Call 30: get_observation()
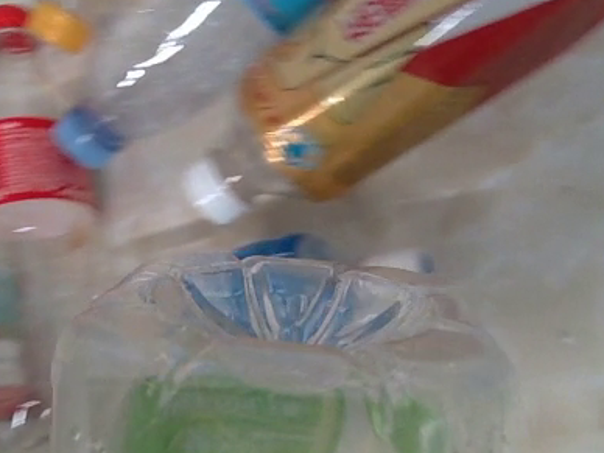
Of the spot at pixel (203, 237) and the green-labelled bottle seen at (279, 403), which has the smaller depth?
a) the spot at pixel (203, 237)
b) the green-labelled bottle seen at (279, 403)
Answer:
b
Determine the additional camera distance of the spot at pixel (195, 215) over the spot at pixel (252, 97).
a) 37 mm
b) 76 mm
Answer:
b
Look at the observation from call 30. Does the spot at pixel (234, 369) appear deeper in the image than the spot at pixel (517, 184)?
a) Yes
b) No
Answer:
b
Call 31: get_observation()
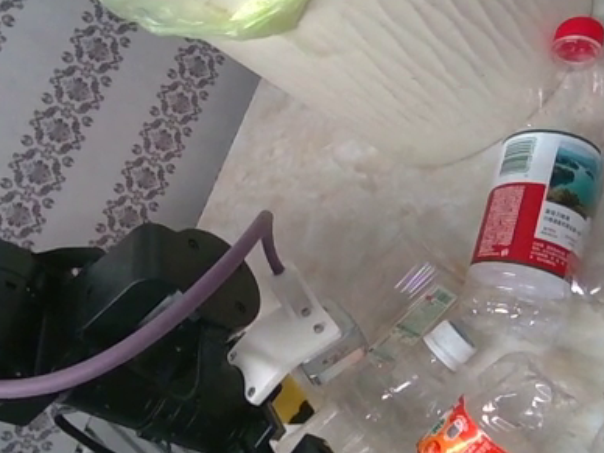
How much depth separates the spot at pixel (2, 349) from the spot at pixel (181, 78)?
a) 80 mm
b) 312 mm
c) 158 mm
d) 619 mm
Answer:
d
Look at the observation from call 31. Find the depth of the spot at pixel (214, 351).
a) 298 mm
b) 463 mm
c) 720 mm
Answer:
a
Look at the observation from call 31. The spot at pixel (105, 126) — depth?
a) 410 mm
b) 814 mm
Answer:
b
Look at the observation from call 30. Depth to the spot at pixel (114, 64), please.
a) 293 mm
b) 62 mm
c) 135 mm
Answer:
a
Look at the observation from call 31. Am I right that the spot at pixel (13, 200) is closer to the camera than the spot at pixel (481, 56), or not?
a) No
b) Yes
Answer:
a
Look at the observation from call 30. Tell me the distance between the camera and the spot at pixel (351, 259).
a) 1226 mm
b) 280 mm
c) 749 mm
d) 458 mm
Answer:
b
